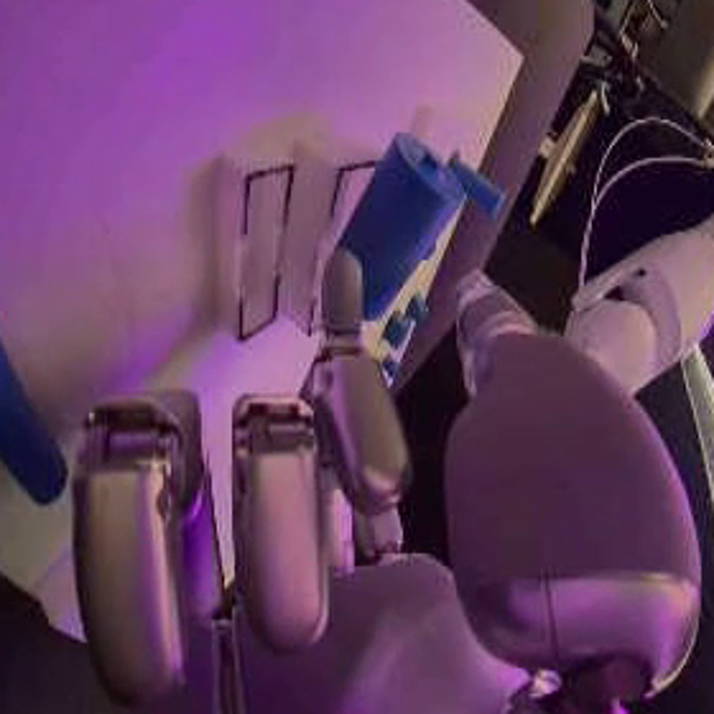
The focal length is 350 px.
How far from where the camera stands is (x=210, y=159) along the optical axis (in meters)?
0.091

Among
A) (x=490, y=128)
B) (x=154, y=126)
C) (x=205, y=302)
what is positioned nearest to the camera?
(x=154, y=126)

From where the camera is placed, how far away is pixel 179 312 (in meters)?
0.111

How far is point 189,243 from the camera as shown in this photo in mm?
101

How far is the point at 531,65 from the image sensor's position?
26.8 cm

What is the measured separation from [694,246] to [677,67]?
1304mm

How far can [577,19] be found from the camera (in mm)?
306

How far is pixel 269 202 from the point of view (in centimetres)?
10.3

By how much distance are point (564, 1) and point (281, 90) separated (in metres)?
0.359

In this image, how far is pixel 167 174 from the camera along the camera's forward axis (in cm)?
8.2

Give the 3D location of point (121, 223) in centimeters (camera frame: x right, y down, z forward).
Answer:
(-6.3, -2.8, 7.8)

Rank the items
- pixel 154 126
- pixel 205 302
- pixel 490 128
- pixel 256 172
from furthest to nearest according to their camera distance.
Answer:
pixel 490 128
pixel 205 302
pixel 256 172
pixel 154 126

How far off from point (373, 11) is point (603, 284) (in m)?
0.314

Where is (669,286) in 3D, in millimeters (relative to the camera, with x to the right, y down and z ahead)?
(308, -58, 248)

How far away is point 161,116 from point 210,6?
25mm

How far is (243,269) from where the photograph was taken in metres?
0.111

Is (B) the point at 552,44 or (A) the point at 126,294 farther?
(B) the point at 552,44

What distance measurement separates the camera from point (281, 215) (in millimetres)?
111

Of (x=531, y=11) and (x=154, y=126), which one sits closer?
(x=154, y=126)

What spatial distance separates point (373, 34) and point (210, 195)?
78 millimetres

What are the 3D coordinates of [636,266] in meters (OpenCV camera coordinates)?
(0.290, -0.079, 0.279)

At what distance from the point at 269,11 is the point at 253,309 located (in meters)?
0.081

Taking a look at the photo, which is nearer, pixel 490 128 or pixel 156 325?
pixel 156 325
